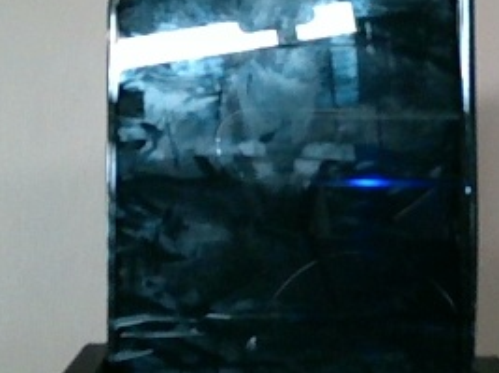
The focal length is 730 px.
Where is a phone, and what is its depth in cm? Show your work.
Pixel: (292, 135)
Endpoints: (111, 262), (473, 262)
Size in the image = 473 − 111 = 362 px
True size ≈ 7.2 cm
Distance = focal length × true size ÷ size in the image = 730 × 7.2 ÷ 362 = 14.5 cm
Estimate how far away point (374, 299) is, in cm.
14.1
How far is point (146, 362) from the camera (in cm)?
14.3
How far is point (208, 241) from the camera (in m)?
0.143
